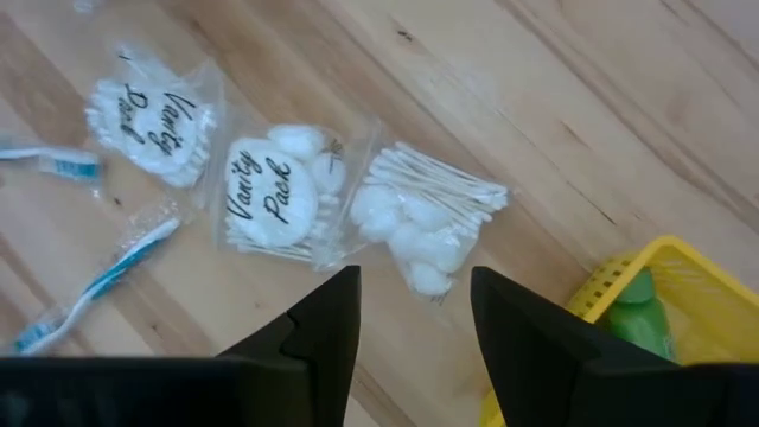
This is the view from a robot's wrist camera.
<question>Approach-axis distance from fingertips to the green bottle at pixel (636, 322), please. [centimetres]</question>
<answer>7.2</answer>
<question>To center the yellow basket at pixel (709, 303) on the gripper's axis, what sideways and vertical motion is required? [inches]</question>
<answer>right 6.3, then down 2.2</answer>
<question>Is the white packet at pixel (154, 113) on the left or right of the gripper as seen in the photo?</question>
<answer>left</answer>
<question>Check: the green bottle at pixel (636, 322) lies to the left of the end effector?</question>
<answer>No</answer>
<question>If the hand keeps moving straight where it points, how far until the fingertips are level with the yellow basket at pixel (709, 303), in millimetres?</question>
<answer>73</answer>
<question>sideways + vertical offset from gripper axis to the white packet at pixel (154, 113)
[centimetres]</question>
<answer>left 15.1, then up 3.2</answer>
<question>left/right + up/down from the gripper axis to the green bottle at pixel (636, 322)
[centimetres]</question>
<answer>right 12.4, then down 6.7</answer>
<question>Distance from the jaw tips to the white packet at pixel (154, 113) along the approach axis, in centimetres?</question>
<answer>14.6</answer>
